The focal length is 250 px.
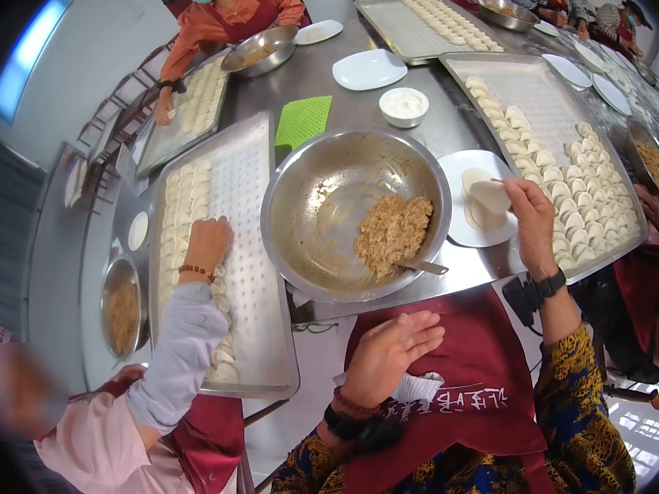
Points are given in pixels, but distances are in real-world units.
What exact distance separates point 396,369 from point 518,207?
0.274 meters

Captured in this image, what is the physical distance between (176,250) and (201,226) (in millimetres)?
185

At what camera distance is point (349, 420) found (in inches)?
10.14

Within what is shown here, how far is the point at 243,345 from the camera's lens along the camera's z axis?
423 millimetres

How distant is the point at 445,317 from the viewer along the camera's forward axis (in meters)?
0.439

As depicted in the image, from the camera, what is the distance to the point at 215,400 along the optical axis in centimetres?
50.5

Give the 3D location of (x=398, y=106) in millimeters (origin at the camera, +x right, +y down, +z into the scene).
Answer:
(134, -281, 434)

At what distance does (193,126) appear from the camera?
665mm

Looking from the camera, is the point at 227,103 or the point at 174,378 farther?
the point at 227,103

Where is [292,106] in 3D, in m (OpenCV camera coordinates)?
(-0.099, -0.358, 0.569)

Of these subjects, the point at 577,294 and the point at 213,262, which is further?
the point at 577,294

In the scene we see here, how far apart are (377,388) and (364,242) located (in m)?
0.228

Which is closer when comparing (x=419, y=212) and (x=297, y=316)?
(x=419, y=212)

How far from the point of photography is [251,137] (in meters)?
0.553

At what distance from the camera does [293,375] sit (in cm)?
34.4

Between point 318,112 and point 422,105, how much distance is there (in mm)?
240

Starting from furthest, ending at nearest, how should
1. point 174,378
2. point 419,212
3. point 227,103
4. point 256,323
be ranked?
point 227,103 > point 256,323 > point 419,212 > point 174,378

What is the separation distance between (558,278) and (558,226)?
0.533ft

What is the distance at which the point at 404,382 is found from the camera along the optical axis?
1.044 ft

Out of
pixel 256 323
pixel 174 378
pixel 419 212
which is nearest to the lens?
pixel 174 378

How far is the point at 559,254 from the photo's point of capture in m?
0.303

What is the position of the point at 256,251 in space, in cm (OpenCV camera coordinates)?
(-13.9, 0.8, 47.0)

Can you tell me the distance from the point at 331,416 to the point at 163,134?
102.3cm
